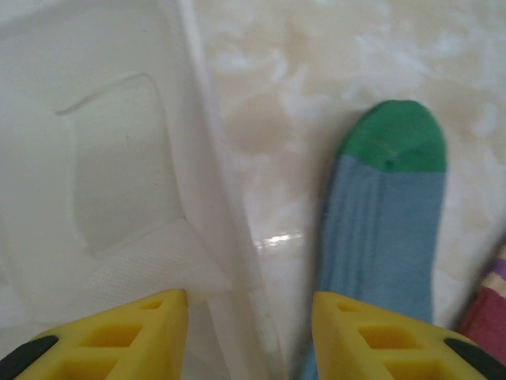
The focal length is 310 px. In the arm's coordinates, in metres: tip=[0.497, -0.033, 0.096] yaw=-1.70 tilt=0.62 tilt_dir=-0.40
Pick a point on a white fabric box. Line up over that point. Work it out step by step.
White fabric box: pixel (103, 158)
Going straight down, the gripper lands at: (224, 275)
Gap right in the image ~ -0.065 m
Gap up in the image ~ 0.061 m
Image right, in the arm's axes = (cos(yaw), sin(yaw)) = (cos(-1.70), sin(-1.70)) = (-0.129, -0.992)
Image up, in the arm's axes = (-sin(yaw), cos(yaw)) = (0.992, -0.129)
Move = gap right * image right + gap up * image up = -0.065 * (-0.129, -0.992) + 0.061 * (0.992, -0.129) = (0.069, 0.057) m
New position = tip + move = (0.497, -0.033) + (0.069, 0.057) = (0.566, 0.024) m
Distance to move = sqrt(0.069**2 + 0.057**2) = 0.089 m
Lined up already (within 0.02 m)? 0.089 >= 0.02, so no
